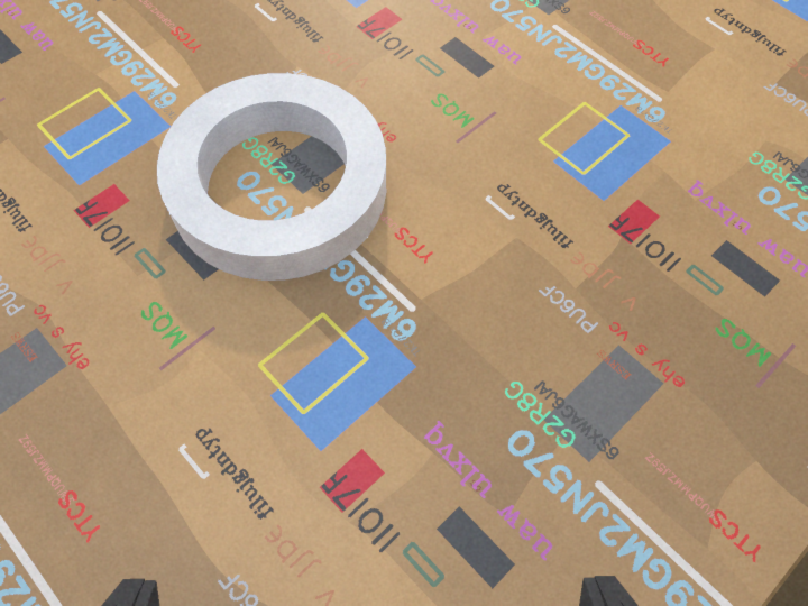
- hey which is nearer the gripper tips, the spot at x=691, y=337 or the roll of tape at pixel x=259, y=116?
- The spot at x=691, y=337.
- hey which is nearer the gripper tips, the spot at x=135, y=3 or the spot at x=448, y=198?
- The spot at x=448, y=198.
